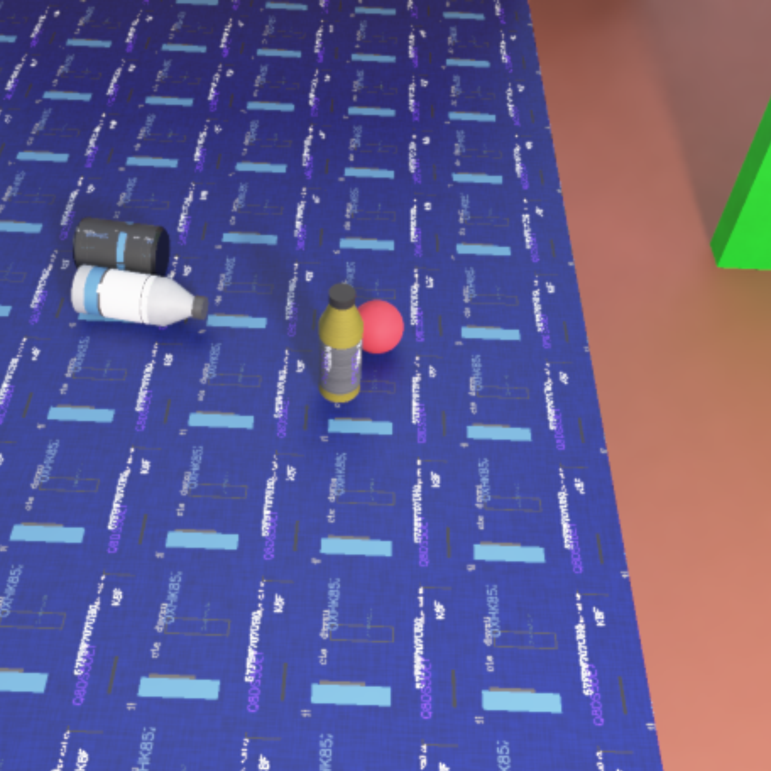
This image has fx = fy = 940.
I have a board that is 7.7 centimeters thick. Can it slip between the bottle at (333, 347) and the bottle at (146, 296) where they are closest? yes
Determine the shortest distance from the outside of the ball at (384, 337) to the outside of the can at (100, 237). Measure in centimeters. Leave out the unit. 26.7
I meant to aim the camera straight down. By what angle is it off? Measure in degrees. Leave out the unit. 41
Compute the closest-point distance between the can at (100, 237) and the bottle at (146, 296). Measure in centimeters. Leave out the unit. 0.8
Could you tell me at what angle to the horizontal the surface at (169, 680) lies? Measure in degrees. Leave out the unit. 0
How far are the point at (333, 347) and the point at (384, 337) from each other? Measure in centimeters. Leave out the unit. 10.4
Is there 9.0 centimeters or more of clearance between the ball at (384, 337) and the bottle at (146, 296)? yes
